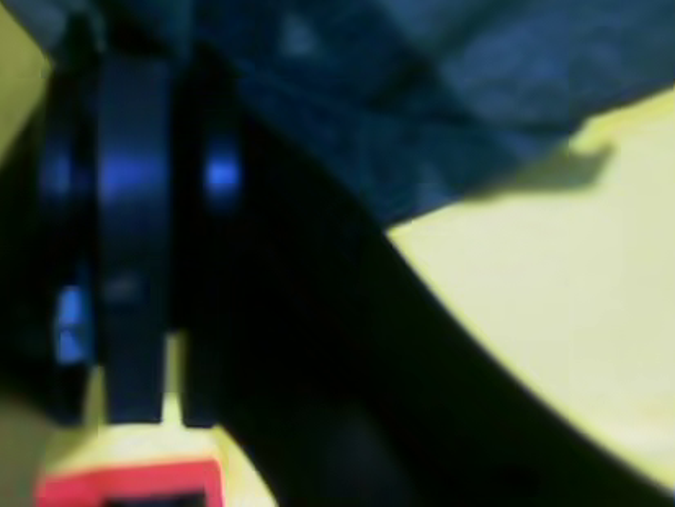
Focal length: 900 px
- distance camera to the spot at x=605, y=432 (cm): 25.6
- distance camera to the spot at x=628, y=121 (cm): 16.5
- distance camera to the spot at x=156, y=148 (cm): 8.7
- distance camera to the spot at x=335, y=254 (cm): 8.5
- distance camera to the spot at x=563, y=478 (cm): 6.5
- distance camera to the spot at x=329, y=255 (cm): 8.4
